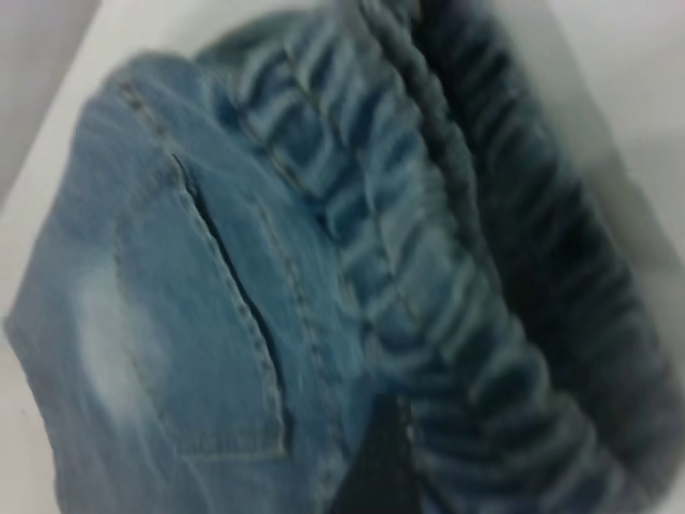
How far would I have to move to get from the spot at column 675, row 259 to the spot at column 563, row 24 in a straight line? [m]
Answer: 0.053
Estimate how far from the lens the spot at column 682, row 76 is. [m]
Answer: 0.120
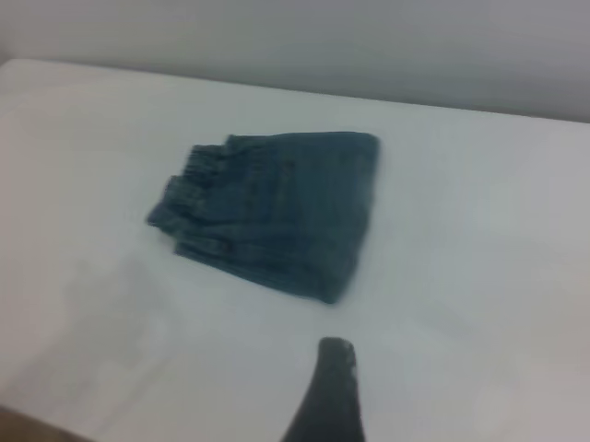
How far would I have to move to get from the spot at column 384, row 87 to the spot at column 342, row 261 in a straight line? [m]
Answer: 0.351
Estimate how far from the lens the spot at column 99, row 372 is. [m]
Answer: 0.658
